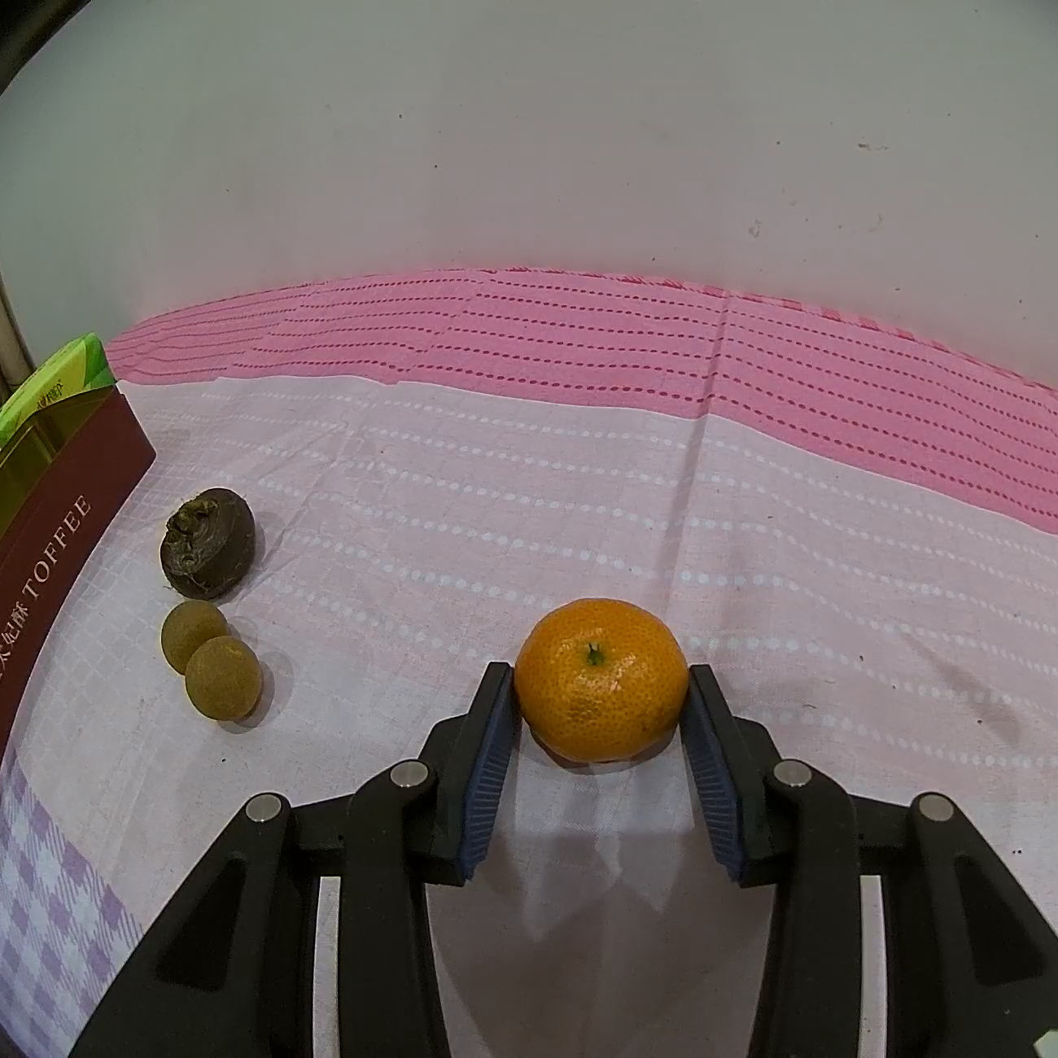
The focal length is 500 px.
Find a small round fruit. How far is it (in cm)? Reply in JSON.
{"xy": [221, 677], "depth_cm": 10.6}
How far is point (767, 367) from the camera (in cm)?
22.3
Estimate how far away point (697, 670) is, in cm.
11.3
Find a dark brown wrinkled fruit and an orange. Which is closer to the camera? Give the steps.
Dark brown wrinkled fruit: at (207, 548), depth ≈ 13.2 cm
Orange: at (601, 677), depth ≈ 9.9 cm
Comparison: 9.9 < 13.2
Closer: orange
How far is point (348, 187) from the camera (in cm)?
26.8
